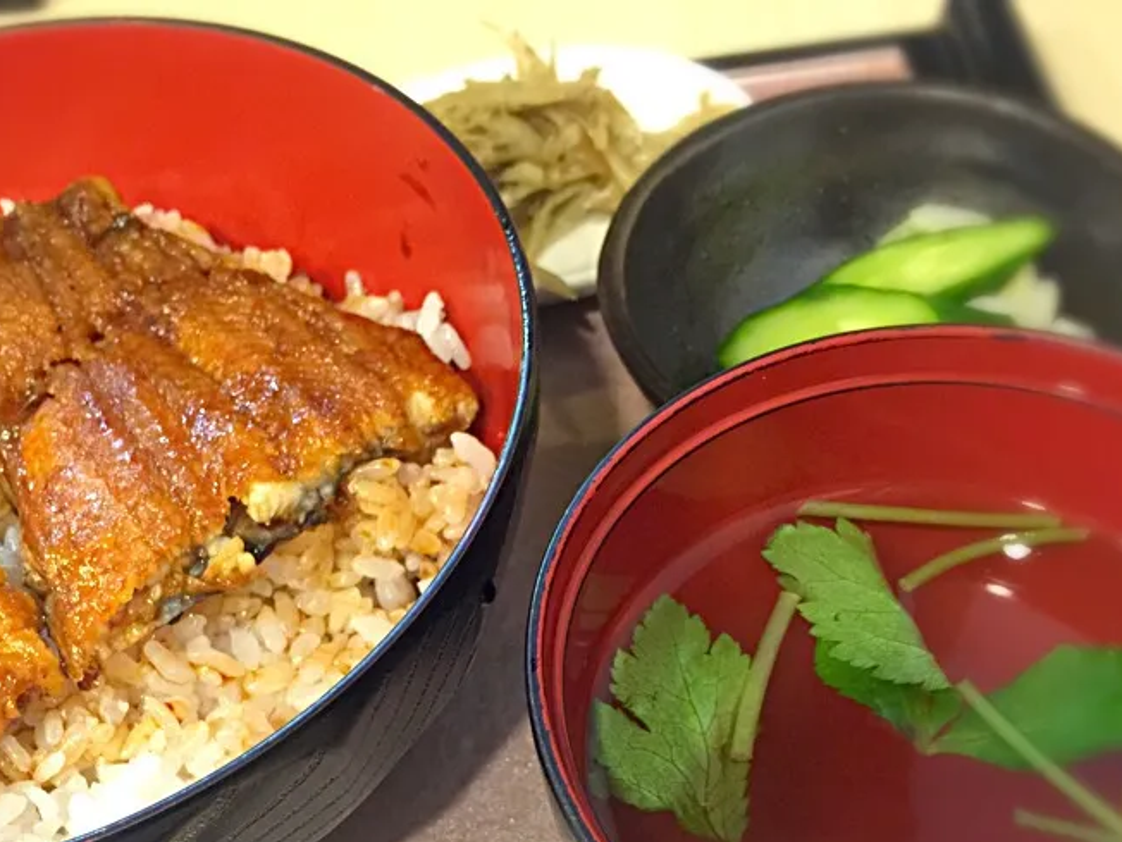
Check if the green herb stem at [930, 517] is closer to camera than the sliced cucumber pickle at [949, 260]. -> yes
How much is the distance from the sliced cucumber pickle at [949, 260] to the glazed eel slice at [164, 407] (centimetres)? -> 13.1cm
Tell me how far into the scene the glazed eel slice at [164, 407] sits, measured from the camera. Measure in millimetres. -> 240mm
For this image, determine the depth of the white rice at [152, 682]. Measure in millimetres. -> 236mm
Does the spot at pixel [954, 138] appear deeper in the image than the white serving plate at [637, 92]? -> no
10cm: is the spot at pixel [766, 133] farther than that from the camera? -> yes
